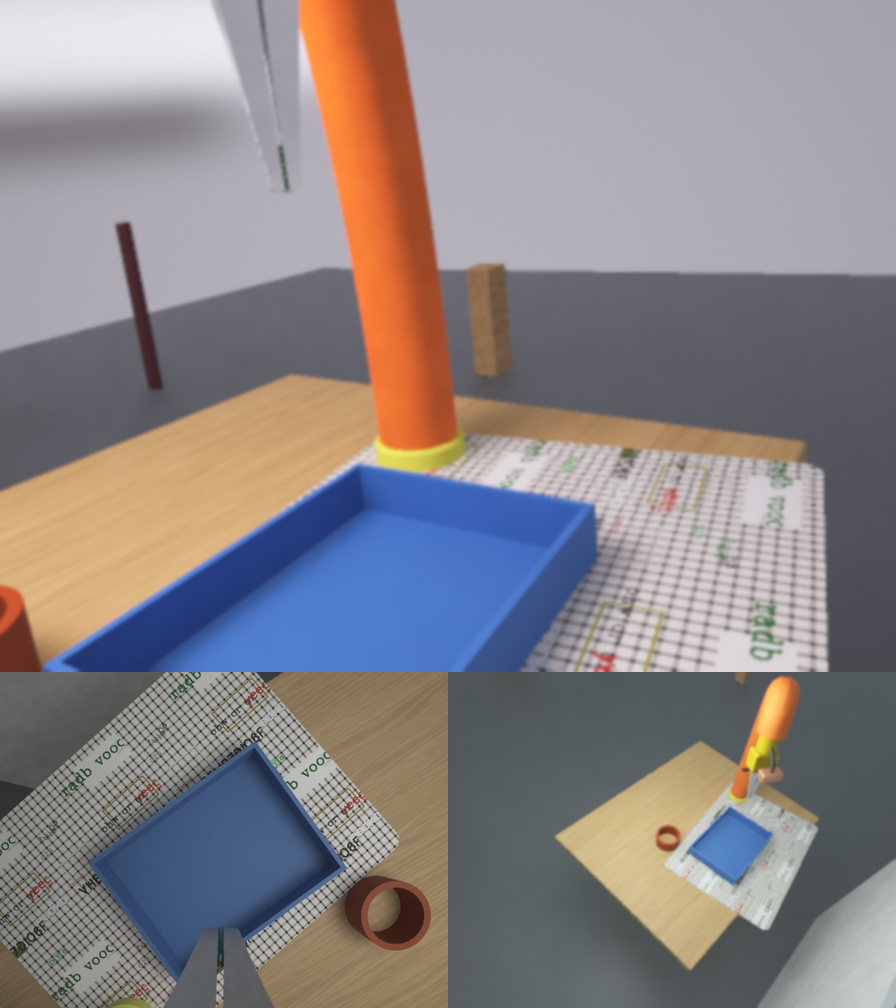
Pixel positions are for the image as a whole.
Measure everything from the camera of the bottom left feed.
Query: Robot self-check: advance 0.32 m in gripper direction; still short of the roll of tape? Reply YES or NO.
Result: NO
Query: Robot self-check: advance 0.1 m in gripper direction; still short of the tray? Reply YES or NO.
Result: YES
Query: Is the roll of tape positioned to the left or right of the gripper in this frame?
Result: right
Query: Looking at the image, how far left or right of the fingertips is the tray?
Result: 0.007 m to the left
